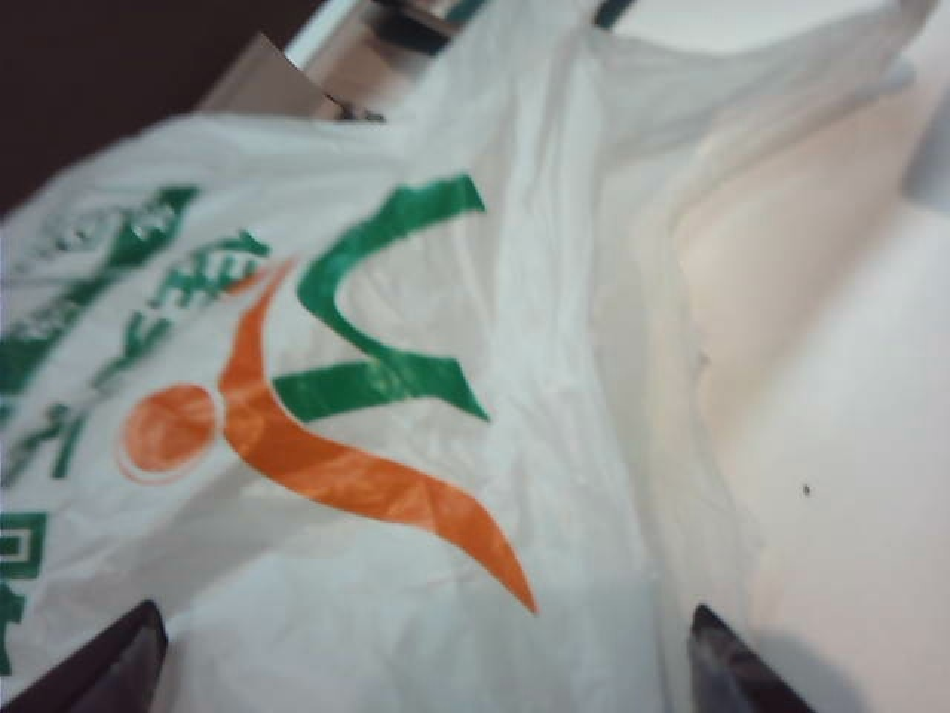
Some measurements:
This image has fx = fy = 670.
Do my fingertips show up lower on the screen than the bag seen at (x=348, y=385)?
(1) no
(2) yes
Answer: 2
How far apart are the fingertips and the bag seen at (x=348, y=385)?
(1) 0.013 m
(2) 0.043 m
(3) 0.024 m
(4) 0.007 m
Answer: 2
